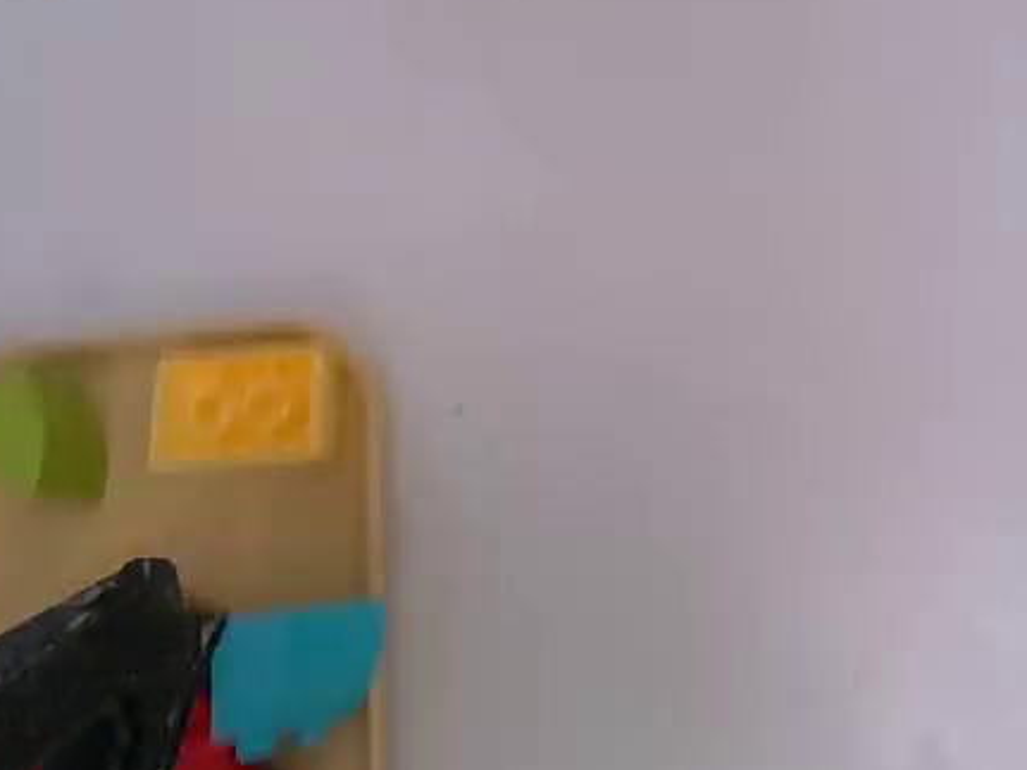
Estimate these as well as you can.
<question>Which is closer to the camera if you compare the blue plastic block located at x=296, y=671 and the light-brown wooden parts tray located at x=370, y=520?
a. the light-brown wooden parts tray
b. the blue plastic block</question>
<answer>b.</answer>
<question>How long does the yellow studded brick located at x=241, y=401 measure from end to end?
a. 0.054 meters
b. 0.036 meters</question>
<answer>a.</answer>
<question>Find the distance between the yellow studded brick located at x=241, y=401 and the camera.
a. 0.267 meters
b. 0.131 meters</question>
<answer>a.</answer>
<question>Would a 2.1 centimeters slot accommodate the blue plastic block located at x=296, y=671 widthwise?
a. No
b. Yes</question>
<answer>a.</answer>
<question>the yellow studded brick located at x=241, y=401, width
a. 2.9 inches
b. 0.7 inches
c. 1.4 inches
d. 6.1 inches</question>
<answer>c.</answer>
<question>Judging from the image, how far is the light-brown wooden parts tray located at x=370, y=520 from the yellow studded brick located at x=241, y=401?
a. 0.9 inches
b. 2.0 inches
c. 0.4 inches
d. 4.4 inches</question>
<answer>b.</answer>
